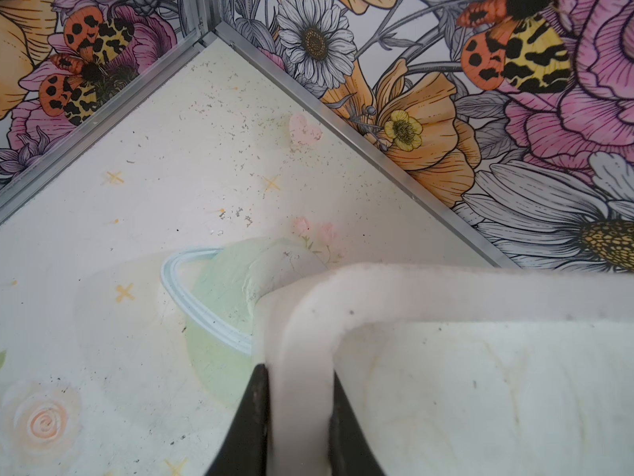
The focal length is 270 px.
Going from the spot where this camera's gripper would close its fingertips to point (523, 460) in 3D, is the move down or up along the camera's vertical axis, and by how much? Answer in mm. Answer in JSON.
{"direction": "down", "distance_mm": 52}

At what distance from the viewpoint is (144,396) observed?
279mm

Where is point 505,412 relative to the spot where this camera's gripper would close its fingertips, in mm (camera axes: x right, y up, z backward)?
(94, -28, -37)

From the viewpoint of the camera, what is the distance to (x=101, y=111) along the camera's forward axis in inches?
13.26

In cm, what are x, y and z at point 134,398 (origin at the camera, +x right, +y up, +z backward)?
(-19.7, -16.1, -27.6)

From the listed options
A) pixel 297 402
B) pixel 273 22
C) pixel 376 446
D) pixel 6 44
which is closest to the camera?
pixel 297 402

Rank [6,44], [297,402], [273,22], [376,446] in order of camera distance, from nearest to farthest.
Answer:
1. [297,402]
2. [376,446]
3. [6,44]
4. [273,22]

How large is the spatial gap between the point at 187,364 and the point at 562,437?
1.015 feet

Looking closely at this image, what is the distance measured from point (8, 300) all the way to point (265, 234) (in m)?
0.29

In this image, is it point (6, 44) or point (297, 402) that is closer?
point (297, 402)

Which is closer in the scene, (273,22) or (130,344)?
(130,344)

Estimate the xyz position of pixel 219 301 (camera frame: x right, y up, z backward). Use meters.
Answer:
(-0.118, -0.071, -0.314)

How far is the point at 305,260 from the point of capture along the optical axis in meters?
0.35

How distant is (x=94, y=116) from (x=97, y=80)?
4.4 cm

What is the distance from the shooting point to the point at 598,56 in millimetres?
225

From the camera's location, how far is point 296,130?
1.276 ft

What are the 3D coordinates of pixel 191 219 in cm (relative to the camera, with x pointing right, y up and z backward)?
(-16.1, 2.2, -32.7)

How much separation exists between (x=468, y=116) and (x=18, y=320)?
54.2 cm

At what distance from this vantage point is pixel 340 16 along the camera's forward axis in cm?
31.3

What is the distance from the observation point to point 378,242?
0.38 metres

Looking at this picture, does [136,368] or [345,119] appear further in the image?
[345,119]

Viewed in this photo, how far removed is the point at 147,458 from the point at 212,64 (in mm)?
473

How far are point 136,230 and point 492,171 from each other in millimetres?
449

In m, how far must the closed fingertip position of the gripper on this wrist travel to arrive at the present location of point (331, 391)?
0.03

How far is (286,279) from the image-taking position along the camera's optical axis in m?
0.34

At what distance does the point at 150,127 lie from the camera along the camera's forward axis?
0.34 metres

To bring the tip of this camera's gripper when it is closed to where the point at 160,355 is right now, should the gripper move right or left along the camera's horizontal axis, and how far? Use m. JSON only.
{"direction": "left", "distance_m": 0.169}
